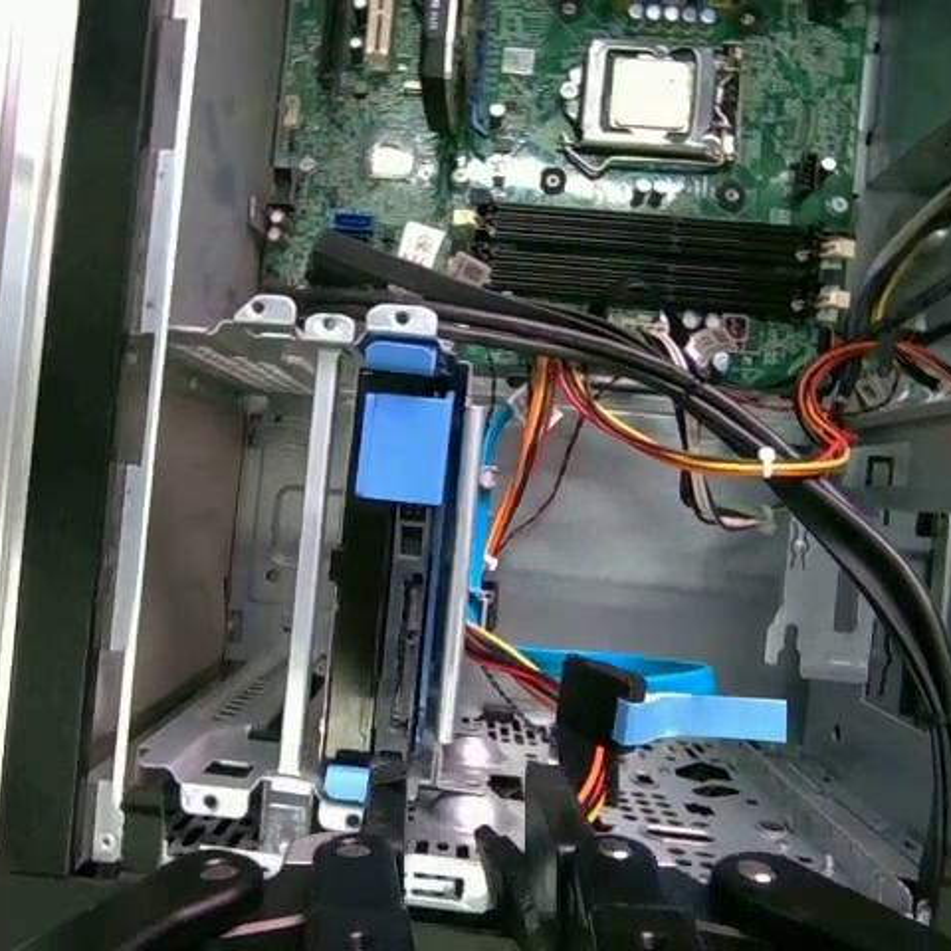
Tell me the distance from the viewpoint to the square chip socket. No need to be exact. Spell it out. Thirty-three centimetres
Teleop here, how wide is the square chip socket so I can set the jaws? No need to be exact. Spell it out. Five centimetres
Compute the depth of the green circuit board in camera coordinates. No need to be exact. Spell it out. Thirty-four centimetres
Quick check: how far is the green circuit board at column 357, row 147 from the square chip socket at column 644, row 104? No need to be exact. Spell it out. Twelve centimetres
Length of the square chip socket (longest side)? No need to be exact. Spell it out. Seven centimetres
